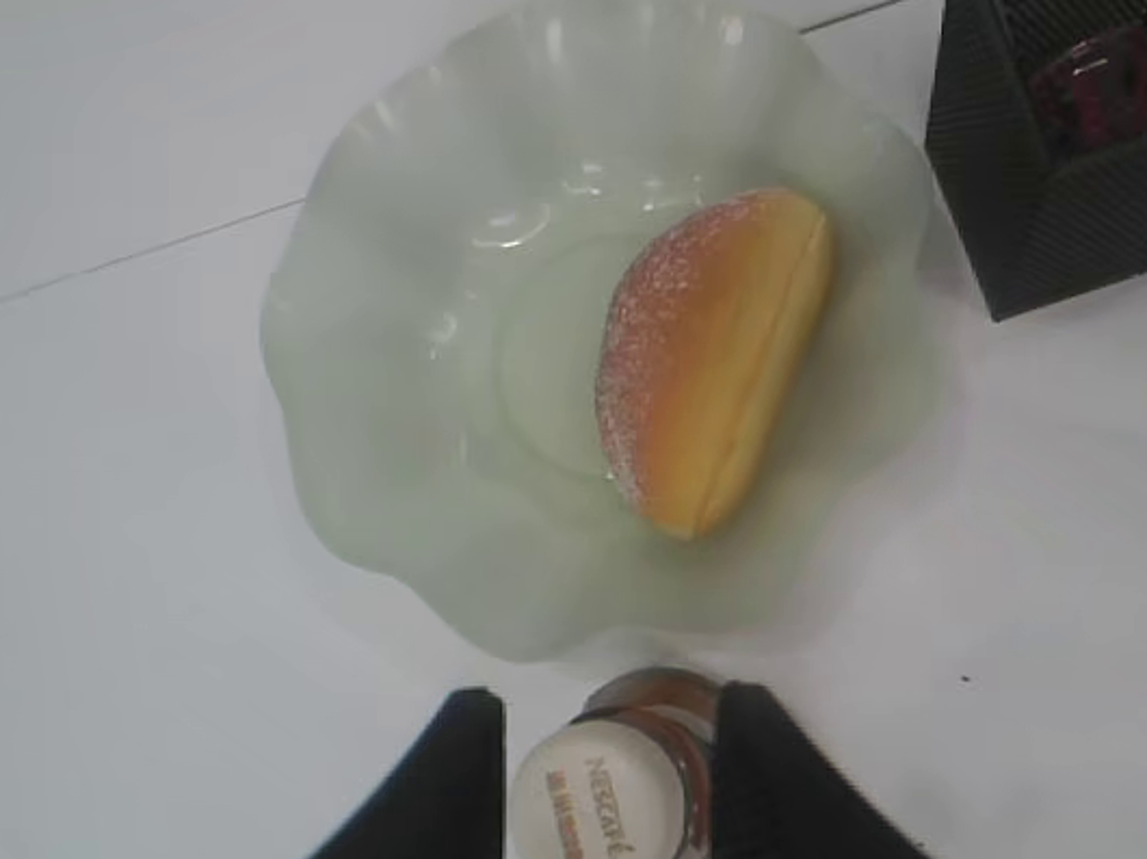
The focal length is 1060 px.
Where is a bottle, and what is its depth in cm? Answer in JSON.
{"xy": [611, 795], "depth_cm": 19.2}
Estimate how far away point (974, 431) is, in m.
0.352
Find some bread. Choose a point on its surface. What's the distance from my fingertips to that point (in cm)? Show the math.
Where the fingertips would meet: at (605, 765), depth ≈ 12.0 cm
Bread: at (717, 308), depth ≈ 31.6 cm
Ahead = object depth - fingertip depth = 31.6 - 12.0 = 19.6 cm
Right of the fingertips ≈ 3.7 cm
Down from the fingertips ≈ -8.4 cm
Distance = √(ahead² + right² + down²) = √(19.6² + 3.7² + (-8.4)²) = 21.6 cm
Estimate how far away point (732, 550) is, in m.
0.330
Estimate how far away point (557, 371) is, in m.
0.385
